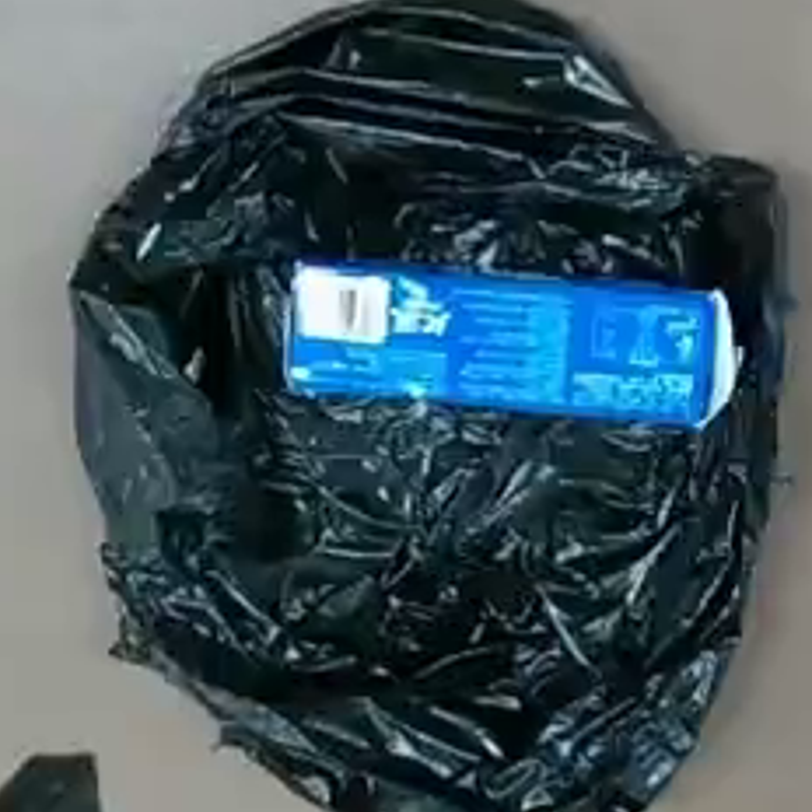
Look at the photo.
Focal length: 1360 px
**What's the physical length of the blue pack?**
0.185 meters.

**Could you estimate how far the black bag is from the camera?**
0.647 meters.

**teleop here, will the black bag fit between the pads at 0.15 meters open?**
No.

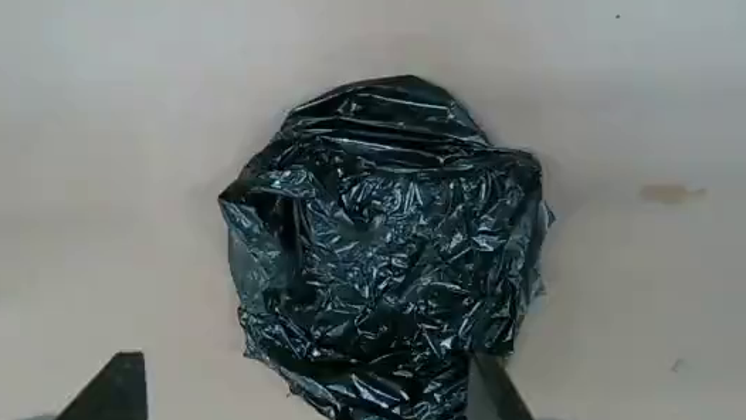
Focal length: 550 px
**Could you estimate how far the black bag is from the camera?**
0.587 meters.

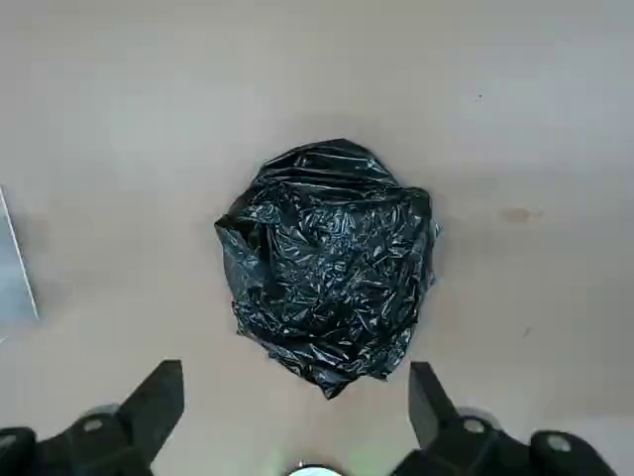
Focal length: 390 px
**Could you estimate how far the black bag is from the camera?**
0.608 meters.

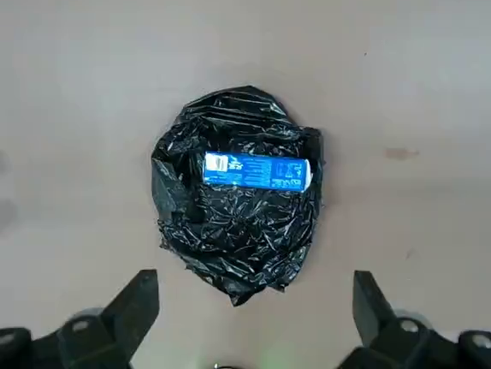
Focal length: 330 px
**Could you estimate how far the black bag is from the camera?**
0.655 meters.

